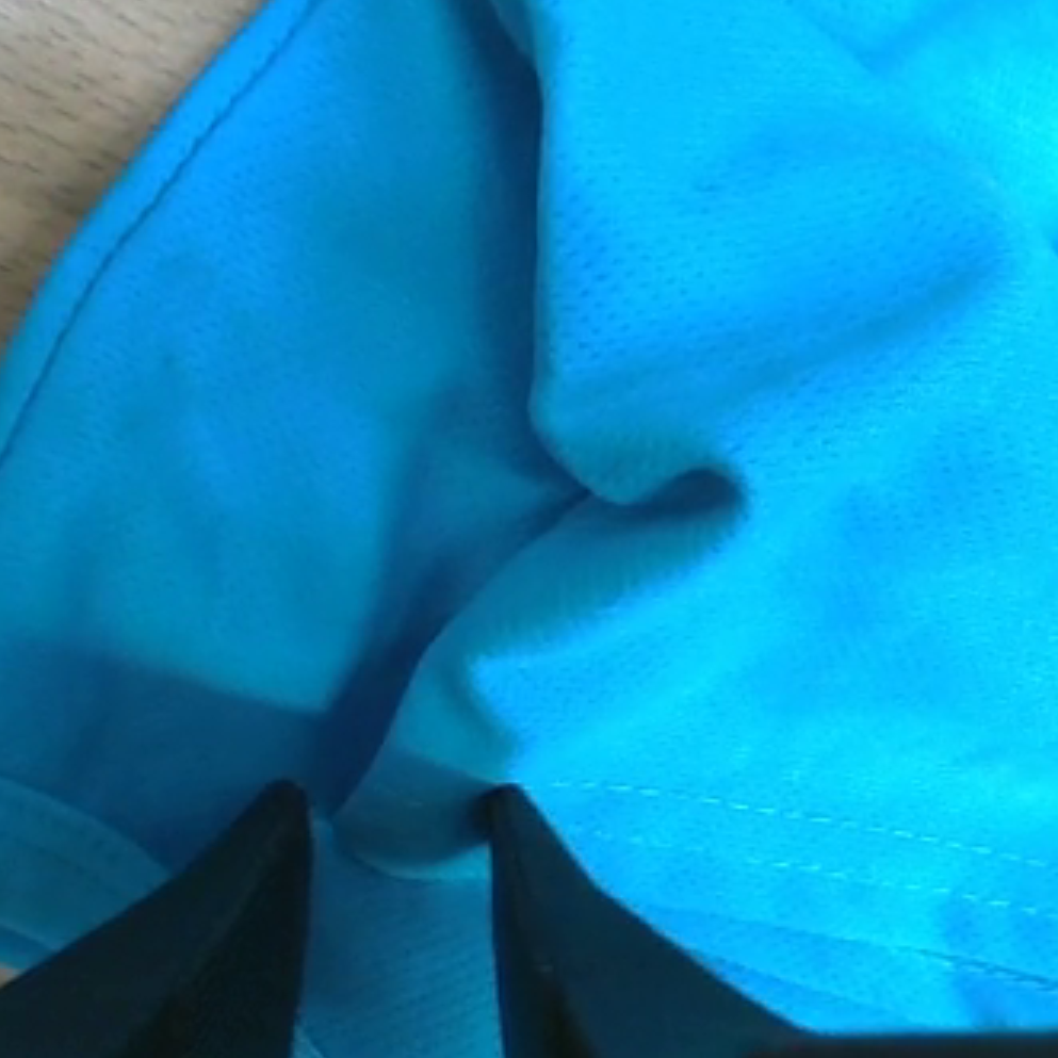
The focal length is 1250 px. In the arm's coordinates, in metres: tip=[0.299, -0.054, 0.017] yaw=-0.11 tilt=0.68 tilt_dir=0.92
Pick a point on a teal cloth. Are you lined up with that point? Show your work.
Teal cloth: at (813, 394)
Where the gripper would land if lowered straight down: (395, 796)
Offset right in the picture ≈ 0.039 m
Offset up in the picture ≈ 0.049 m
Picture right, in the arm's axes = (cos(yaw), sin(yaw)) = (cos(-0.11), sin(-0.11)) = (0.994, -0.110)
Picture up, in the arm's axes = (-sin(yaw), cos(yaw)) = (0.110, 0.994)
Move = offset right × picture right + offset up × picture up = 0.039 × (0.994, -0.110) + 0.049 × (0.110, 0.994) = (0.044, 0.044) m
New position = tip + move = (0.299, -0.054) + (0.044, 0.044) = (0.343, -0.010) m
Length of the move = √(0.044² + 0.044²) = 0.062 m
Lined up (within 0.02 m)? 0.062 ≥ 0.02, so no
